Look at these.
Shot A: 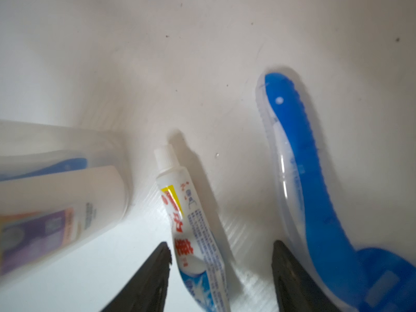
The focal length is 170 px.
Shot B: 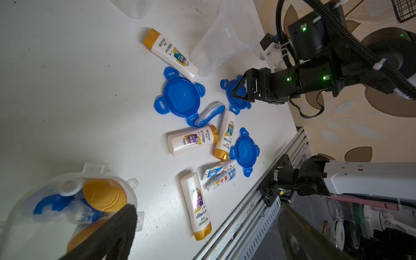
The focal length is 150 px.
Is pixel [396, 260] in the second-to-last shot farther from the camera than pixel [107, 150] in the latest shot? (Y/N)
N.
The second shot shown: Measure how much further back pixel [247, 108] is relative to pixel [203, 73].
94 mm.
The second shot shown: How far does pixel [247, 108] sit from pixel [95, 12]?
396 mm.
